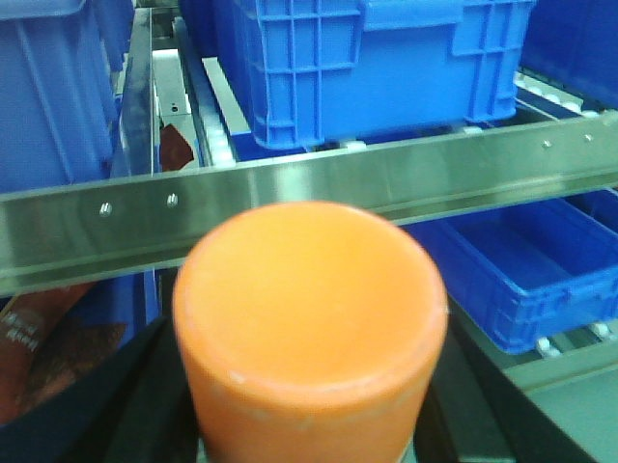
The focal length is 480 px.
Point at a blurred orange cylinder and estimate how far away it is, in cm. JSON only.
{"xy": [309, 318], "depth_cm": 7.6}
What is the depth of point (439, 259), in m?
1.066
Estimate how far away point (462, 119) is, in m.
0.607
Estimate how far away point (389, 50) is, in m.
0.489
